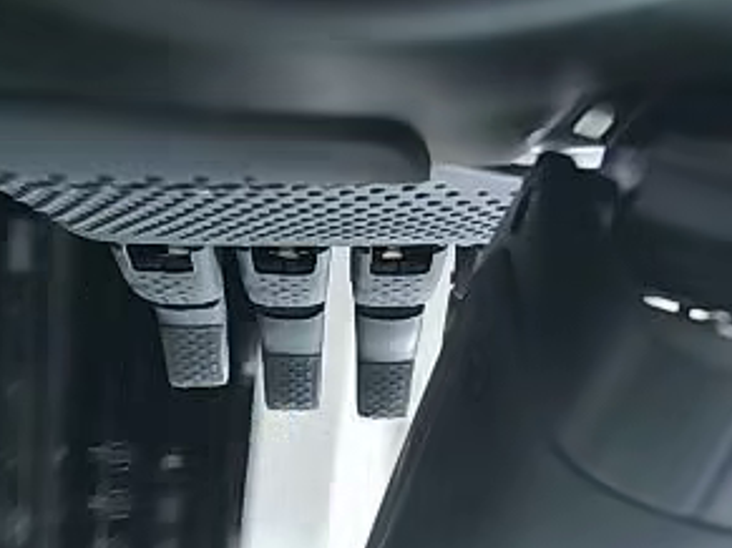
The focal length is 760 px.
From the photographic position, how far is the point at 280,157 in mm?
66

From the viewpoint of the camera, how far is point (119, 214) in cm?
10.5

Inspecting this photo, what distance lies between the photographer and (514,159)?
2.67 inches

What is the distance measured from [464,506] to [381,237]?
0.203 ft

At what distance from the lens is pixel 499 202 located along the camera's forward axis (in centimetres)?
10.1

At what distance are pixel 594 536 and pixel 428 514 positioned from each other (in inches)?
0.59

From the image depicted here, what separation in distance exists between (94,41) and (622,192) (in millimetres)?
40

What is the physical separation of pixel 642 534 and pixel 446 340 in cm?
2.3

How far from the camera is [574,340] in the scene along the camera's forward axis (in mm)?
57

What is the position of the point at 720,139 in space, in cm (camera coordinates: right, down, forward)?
(2.6, -1.0, 5.8)

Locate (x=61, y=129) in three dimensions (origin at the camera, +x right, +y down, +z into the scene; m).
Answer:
(-0.024, -0.011, 0.063)

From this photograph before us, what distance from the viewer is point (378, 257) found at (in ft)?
0.485

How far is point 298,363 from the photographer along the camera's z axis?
0.186 meters

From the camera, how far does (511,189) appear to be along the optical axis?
0.096 m

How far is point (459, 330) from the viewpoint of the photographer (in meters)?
0.067

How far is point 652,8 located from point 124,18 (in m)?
0.035

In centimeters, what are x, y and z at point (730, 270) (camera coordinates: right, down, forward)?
(2.7, 0.0, 5.7)
